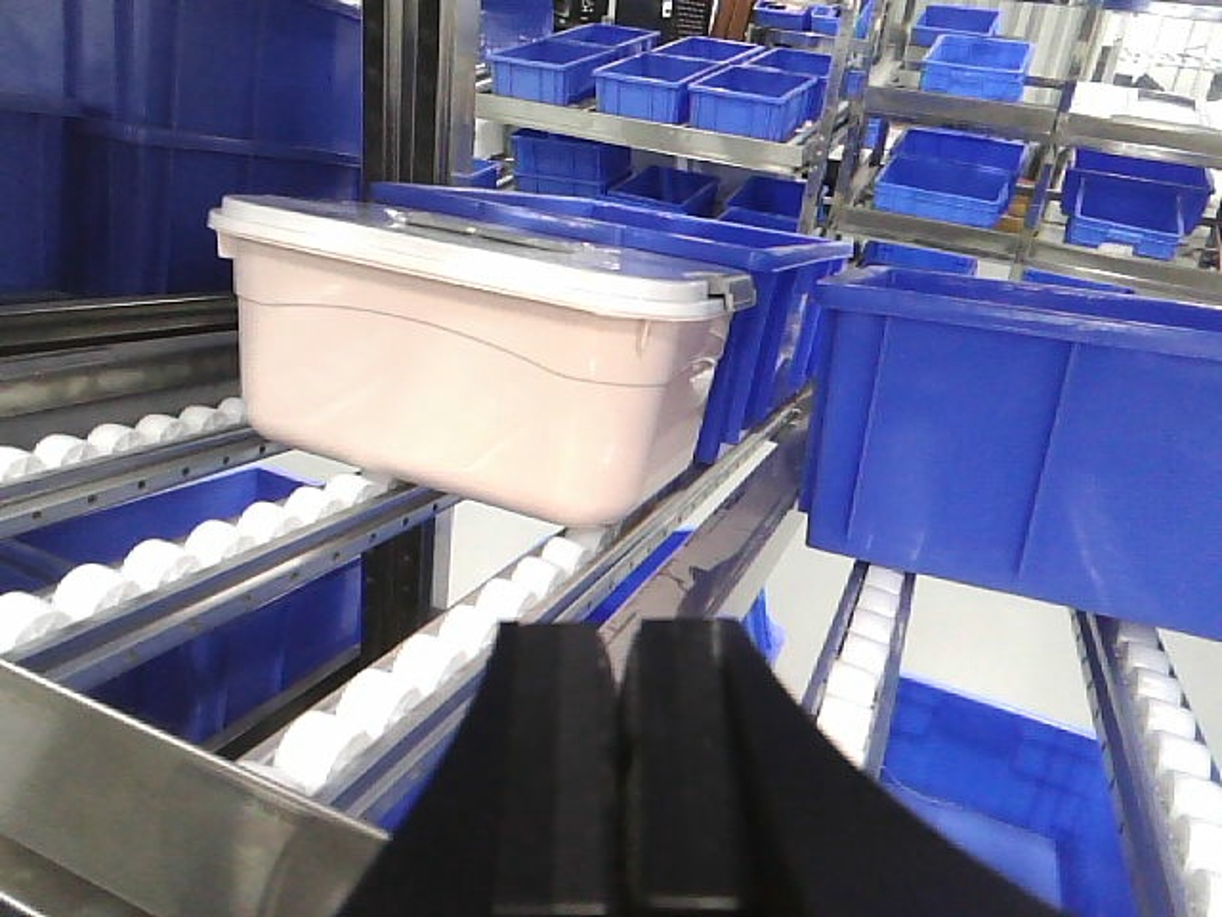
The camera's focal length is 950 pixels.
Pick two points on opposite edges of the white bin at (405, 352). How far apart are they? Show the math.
Actual span: about 28.9 cm
Opposite edges: (242, 323), (702, 405)
Span in the image = sqrt((702 - 242)^2 + (405 - 323)^2) = 467 px
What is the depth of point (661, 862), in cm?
7.5
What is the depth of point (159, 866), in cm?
29.5
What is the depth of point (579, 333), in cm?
50.4
